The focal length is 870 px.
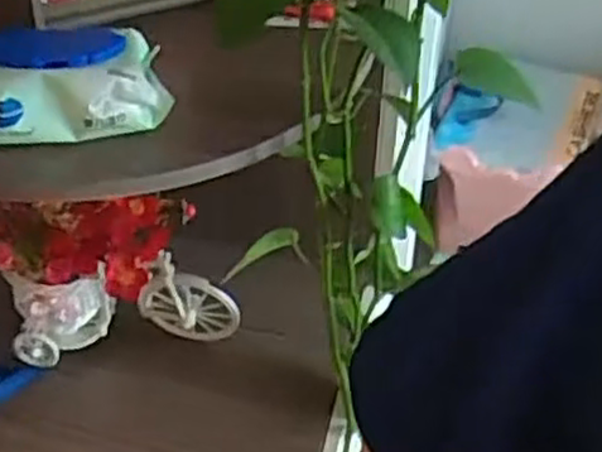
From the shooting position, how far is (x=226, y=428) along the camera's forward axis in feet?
3.127

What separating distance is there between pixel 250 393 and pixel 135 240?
249 mm

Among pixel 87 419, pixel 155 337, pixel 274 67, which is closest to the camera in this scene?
pixel 274 67

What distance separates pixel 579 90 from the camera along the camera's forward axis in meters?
2.267

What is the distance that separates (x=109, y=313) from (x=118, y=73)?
40.0 centimetres

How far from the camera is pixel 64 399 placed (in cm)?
93.8

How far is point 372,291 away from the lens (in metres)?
0.876

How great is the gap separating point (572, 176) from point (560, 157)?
192.8 cm

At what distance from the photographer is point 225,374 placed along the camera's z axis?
1.010 meters

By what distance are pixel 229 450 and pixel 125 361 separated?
15.9 cm

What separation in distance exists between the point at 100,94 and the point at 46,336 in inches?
15.72

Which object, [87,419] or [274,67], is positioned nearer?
[274,67]

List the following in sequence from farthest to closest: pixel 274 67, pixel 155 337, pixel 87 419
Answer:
pixel 155 337 → pixel 87 419 → pixel 274 67

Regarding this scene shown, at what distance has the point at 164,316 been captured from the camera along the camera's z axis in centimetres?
97.8

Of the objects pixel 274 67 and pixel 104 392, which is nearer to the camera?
pixel 274 67

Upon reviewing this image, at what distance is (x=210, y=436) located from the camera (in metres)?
0.939

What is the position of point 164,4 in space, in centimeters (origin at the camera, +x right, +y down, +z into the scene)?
(-13.4, -21.8, 83.8)

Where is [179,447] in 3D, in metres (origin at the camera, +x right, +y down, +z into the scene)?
(-0.127, 0.229, 0.921)

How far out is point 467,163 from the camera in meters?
1.971

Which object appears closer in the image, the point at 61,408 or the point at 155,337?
the point at 61,408

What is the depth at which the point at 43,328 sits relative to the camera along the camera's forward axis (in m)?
0.942

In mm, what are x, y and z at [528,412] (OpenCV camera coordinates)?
(74, 61, 311)

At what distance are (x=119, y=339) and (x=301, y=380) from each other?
0.214 meters
